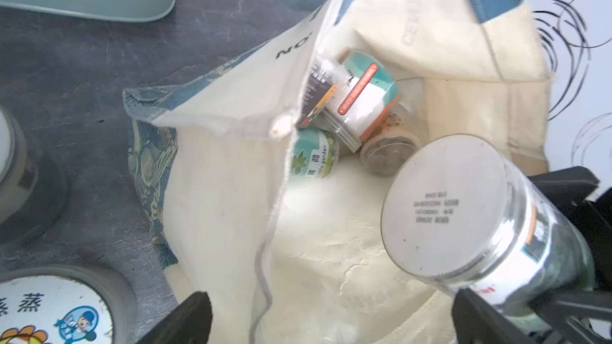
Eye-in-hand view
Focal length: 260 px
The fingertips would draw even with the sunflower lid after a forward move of 0.7 in.
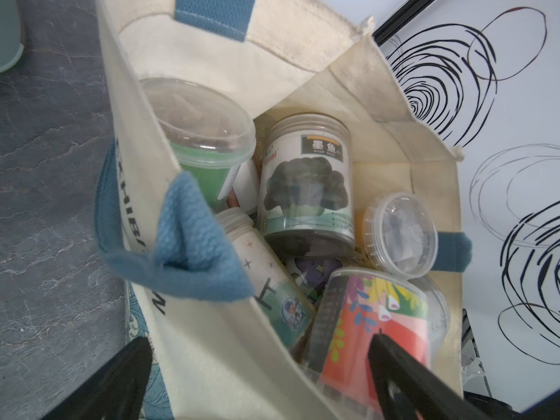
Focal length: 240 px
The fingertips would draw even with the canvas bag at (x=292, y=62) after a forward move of 4.0 in.
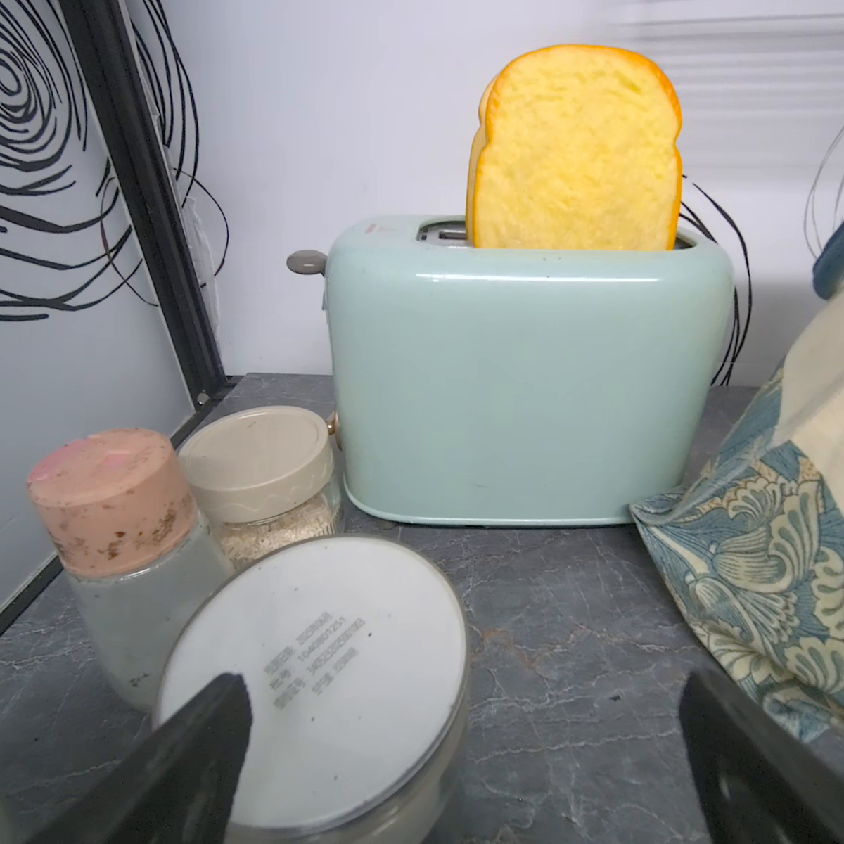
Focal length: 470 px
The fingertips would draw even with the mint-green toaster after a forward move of 6.6 in.
